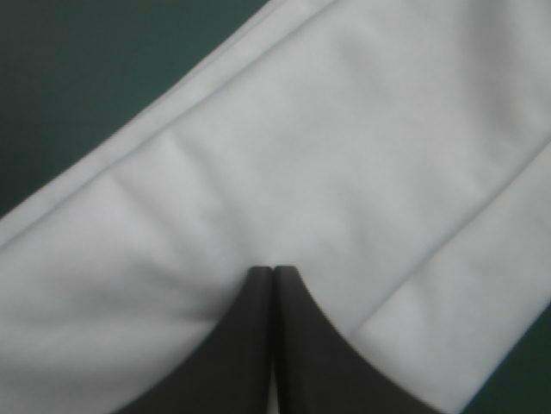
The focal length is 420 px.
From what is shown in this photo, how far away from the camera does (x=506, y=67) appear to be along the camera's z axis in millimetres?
149

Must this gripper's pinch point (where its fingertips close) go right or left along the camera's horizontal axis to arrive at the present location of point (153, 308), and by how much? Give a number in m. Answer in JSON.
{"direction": "left", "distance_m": 0.032}

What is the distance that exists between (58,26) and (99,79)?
0.017 metres

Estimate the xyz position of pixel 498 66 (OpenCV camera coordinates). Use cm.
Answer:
(7.8, -4.1, 14.9)

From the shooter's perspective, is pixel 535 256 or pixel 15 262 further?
pixel 535 256

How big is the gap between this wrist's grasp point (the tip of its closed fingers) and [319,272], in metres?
0.014

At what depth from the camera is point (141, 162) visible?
0.115m

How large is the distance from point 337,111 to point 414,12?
4.4 centimetres

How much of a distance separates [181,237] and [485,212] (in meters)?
0.101

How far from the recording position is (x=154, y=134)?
11.9cm

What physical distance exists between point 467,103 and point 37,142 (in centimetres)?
13.2

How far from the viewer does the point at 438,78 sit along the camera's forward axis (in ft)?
0.470

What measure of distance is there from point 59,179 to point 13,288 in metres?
0.028

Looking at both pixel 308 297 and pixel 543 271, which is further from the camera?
pixel 543 271

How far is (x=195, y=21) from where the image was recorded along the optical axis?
126 mm

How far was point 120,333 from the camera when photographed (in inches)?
4.29

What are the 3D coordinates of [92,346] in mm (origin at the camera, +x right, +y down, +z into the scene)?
(-44, 40, 106)

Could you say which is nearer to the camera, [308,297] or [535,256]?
[308,297]

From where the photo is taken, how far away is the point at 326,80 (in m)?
0.132

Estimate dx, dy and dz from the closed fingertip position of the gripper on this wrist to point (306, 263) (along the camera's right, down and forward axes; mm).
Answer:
(9, -9, 3)

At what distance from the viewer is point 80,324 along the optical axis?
0.351 ft

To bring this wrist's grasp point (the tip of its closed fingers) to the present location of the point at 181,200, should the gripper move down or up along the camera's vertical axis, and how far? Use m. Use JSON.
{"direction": "up", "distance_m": 0.028}

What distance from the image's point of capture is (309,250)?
0.124 m

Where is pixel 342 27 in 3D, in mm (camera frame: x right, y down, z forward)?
(22, -50, 134)

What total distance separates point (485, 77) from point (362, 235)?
0.072 m
